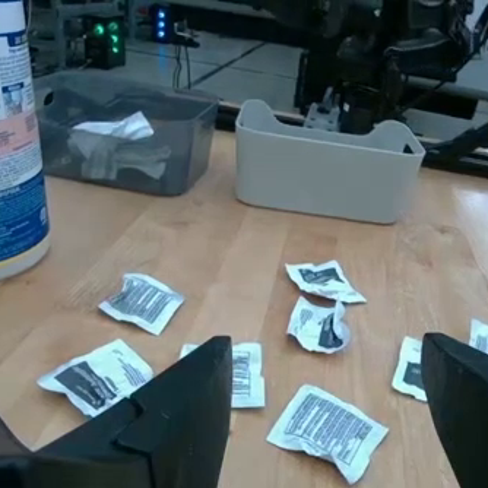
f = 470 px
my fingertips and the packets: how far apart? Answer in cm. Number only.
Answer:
16.7
